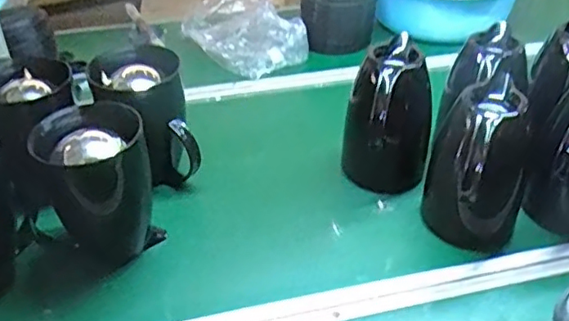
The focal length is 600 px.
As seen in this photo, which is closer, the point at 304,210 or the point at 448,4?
the point at 304,210

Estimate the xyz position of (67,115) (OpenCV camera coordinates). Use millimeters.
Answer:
(-268, -55, 741)

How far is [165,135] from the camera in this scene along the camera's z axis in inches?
34.57

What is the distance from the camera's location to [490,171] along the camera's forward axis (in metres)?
0.77

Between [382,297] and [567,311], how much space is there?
0.708 feet

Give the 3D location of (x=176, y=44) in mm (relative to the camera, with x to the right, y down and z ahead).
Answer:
(-228, -244, 1265)

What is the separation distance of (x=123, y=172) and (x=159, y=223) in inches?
5.04

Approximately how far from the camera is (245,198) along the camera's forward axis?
0.90 meters

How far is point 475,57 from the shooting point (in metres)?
0.88

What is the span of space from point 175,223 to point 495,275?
439mm

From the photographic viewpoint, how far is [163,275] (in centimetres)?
78.1

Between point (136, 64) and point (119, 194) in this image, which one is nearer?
point (119, 194)

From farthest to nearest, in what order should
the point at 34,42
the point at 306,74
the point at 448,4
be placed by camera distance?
the point at 448,4 > the point at 306,74 > the point at 34,42

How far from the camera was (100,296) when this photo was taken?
0.75 m

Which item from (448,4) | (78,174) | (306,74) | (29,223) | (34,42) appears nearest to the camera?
(78,174)

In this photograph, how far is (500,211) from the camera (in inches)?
31.29

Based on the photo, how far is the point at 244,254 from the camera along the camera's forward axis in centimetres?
82.4

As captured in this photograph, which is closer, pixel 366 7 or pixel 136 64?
pixel 136 64

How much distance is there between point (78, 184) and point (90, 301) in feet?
0.49

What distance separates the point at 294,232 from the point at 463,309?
0.25m

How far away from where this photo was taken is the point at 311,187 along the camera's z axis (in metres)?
0.92

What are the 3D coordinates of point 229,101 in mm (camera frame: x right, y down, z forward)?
(-105, -112, 1137)

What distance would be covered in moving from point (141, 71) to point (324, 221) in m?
0.35
